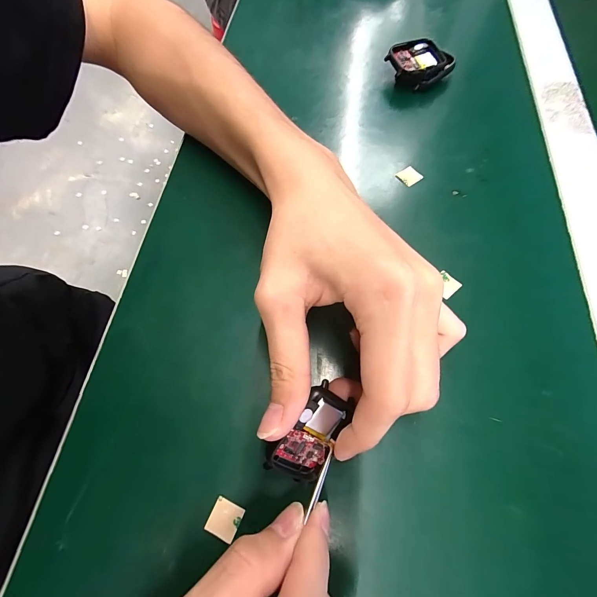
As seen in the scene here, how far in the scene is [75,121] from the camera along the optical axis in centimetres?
137.8

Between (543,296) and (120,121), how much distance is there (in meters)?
1.726

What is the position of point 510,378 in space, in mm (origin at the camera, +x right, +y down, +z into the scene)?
(121, 45, 172)

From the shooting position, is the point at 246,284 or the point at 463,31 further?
the point at 463,31

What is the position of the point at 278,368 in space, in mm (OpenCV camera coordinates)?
(-9, 32, 141)

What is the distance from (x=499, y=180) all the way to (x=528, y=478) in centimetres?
19.8

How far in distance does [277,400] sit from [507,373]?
133 mm

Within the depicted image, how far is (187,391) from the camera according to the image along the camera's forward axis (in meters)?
0.177

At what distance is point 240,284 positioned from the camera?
0.204 metres

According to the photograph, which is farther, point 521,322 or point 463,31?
point 463,31

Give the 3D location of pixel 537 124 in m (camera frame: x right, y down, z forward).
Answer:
(0.202, -0.146, 0.256)

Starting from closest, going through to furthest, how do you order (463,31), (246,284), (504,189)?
1. (246,284)
2. (504,189)
3. (463,31)

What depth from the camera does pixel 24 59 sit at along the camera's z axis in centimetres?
21.2

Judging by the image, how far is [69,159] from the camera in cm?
130.2

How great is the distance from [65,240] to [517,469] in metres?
1.403

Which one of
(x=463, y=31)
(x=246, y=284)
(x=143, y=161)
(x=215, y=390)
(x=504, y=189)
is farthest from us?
(x=143, y=161)

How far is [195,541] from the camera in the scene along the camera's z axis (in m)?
0.148

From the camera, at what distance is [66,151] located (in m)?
1.330

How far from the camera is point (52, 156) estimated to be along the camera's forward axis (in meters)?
1.316

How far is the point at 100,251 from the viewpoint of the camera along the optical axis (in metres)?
1.104

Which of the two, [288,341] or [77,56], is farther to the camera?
[77,56]

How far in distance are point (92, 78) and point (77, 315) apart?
1721 millimetres

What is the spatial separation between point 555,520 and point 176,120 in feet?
1.153
